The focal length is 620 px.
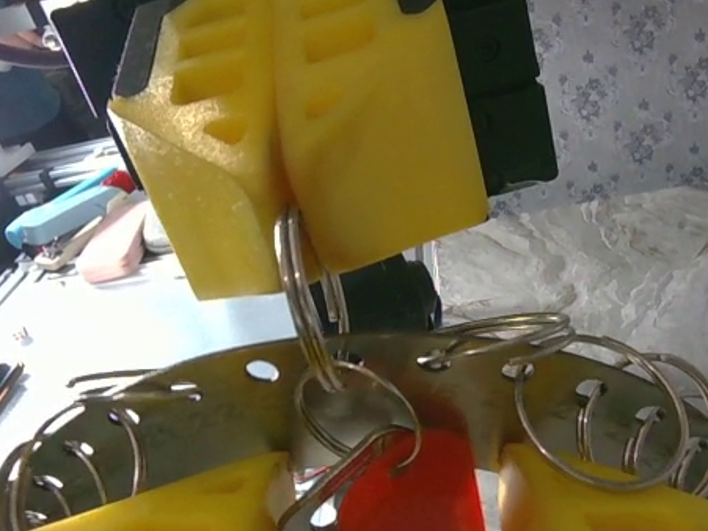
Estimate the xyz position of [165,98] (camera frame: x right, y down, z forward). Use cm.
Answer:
(-2.6, -2.3, 8.5)

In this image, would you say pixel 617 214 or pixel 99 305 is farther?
pixel 99 305

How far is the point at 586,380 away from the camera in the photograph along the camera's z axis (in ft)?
0.284

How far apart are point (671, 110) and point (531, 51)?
0.617 m

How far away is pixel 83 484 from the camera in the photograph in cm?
9.7

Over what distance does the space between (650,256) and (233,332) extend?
1.334 feet

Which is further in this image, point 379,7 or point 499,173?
point 499,173

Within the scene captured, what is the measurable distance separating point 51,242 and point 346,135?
86.3 cm

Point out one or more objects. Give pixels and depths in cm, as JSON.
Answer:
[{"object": "key", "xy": [413, 505], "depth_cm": 8.9}]

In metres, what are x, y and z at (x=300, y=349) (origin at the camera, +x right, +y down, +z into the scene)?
(-0.007, 0.011, 0.083)

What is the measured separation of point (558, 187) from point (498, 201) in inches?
3.02

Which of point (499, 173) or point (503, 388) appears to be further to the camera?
point (499, 173)

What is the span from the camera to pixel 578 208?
653mm

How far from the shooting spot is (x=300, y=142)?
7.0cm

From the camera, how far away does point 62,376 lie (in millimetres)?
625

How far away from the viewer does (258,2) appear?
10.1 centimetres

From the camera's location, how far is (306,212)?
7.1 cm

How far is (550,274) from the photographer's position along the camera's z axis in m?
0.571
